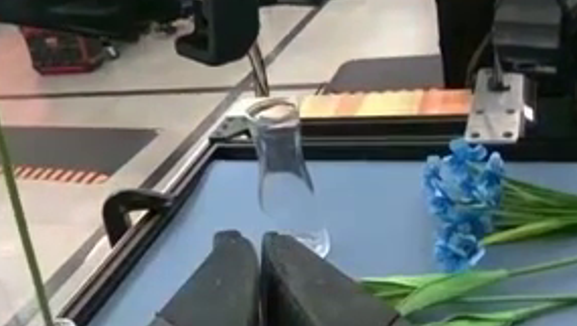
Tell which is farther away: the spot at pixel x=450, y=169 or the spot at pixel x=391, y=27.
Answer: The spot at pixel x=391, y=27
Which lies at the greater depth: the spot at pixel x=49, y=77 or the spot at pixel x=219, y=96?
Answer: The spot at pixel x=49, y=77
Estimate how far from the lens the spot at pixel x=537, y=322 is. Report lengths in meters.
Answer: Roughly 0.49 m
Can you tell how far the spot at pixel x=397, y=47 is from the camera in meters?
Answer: Roughly 3.38 m
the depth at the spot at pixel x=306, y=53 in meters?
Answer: Roughly 3.56 m
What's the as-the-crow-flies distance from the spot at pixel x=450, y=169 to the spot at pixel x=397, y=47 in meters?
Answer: Roughly 2.87 m
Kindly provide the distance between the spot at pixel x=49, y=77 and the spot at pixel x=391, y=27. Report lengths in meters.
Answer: Roughly 2.13 m
